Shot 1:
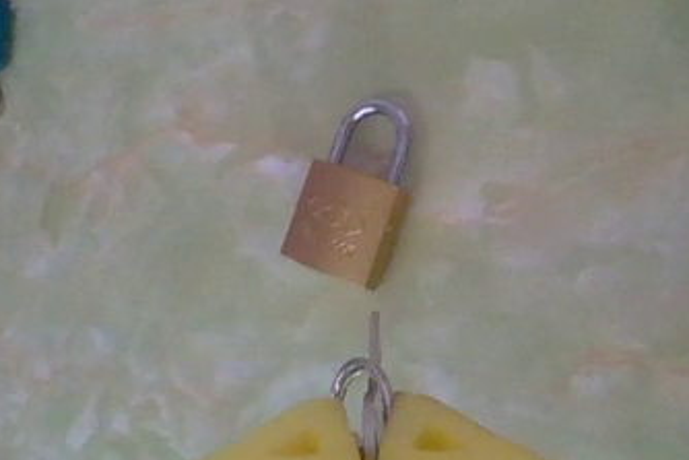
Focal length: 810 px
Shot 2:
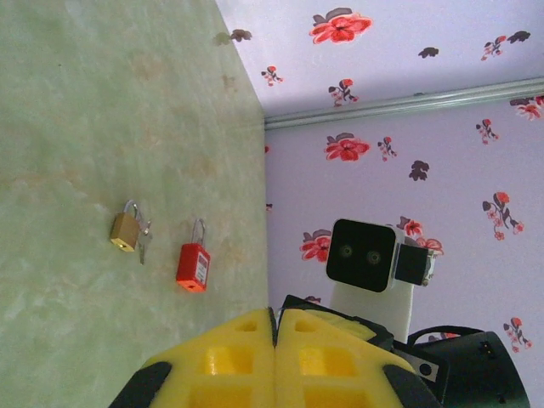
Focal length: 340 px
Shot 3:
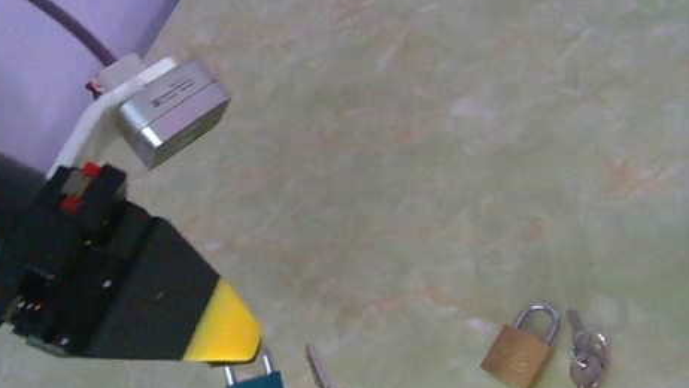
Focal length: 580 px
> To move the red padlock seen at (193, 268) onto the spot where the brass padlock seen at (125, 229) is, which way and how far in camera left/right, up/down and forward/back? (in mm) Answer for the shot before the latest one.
left: 33 mm / up: 49 mm / back: 96 mm
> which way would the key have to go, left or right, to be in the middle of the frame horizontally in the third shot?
left
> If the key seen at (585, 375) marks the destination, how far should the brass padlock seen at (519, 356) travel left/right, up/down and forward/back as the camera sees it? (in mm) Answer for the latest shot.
right: 25 mm / down: 6 mm / back: 12 mm
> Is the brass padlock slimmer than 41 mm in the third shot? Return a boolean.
true
